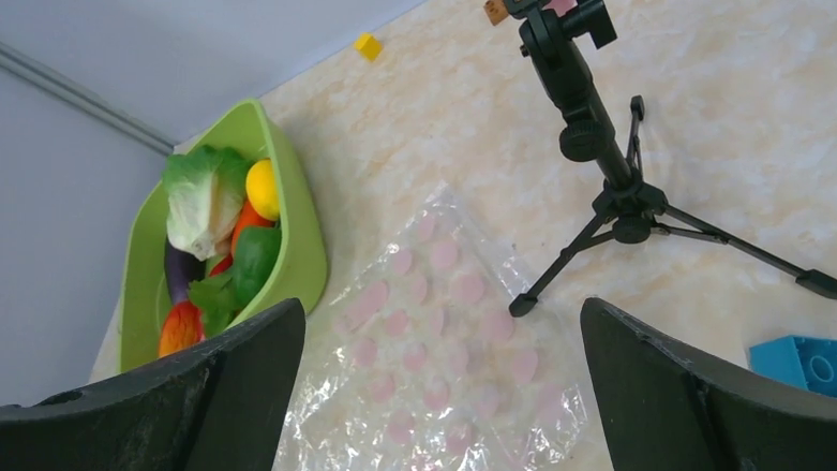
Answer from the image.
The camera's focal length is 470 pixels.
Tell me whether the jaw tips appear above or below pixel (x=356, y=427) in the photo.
Above.
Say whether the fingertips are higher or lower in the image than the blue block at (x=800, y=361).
Higher.
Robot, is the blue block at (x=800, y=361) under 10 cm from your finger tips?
No.
